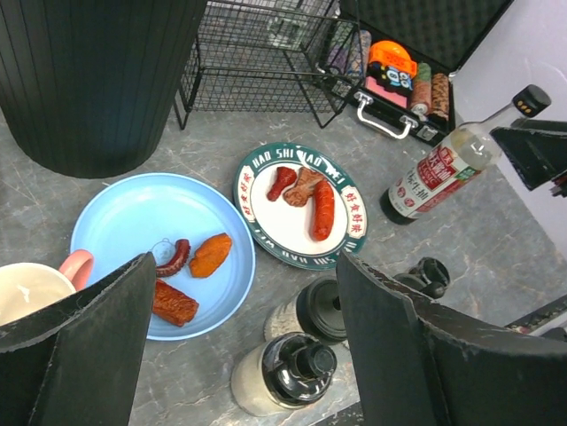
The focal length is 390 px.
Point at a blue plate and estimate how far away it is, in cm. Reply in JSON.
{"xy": [160, 208], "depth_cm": 46.3}
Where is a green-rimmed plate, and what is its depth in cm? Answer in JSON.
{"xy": [277, 221], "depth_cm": 51.4}
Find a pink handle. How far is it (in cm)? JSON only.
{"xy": [77, 266], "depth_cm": 31.7}
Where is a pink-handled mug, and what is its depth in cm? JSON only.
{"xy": [19, 287], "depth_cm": 30.3}
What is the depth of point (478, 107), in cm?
85.2
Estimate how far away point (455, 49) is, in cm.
80.5
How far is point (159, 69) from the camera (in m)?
0.353
